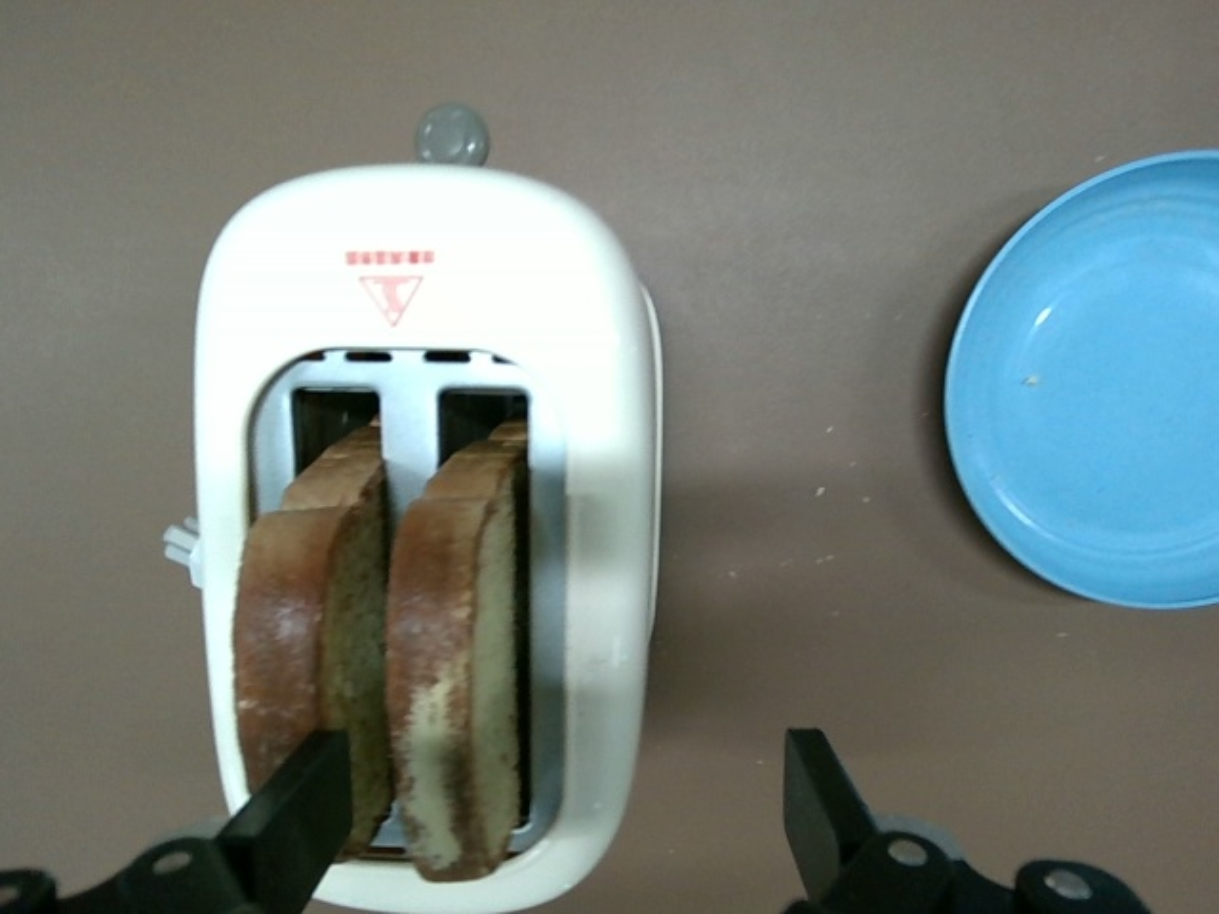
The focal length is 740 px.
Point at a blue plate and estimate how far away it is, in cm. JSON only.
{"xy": [1080, 398], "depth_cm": 33.8}
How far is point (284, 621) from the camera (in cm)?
15.5
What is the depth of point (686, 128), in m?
0.338
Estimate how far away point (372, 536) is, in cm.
19.2
